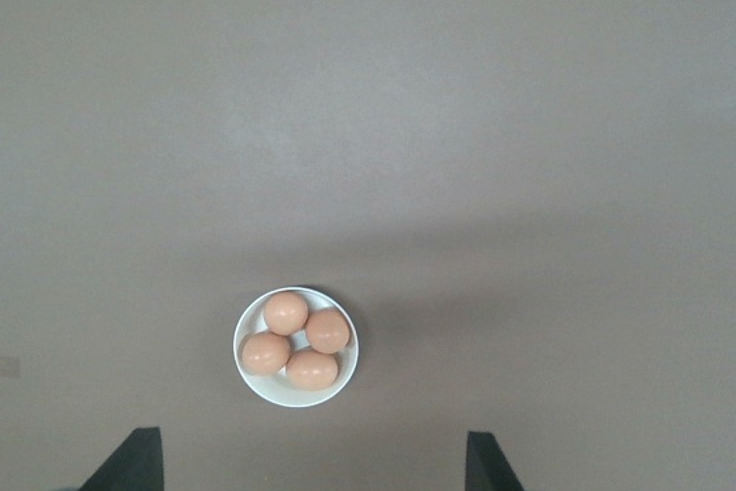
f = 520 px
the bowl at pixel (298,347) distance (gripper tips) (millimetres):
356
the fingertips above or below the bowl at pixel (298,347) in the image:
below
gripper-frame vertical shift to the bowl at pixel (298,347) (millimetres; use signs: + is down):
72
